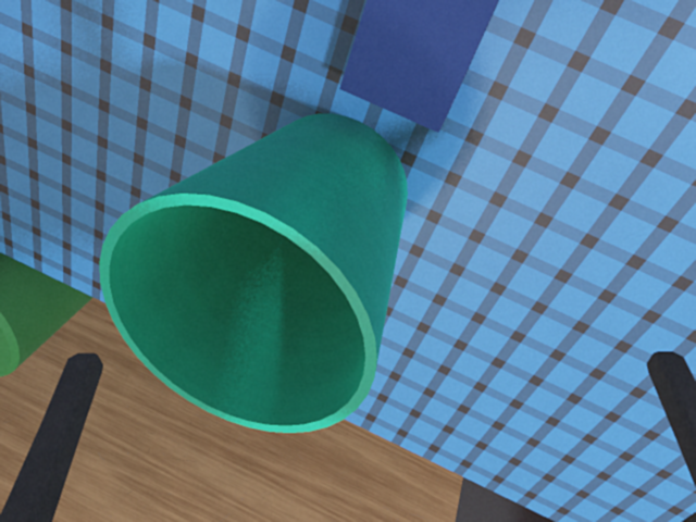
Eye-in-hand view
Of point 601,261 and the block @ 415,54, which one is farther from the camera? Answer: point 601,261
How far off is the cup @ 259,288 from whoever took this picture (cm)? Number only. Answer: 21.3
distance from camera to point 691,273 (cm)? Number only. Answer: 20.0
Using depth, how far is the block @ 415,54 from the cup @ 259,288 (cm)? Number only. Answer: 9.7
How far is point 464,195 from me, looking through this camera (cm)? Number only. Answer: 21.0
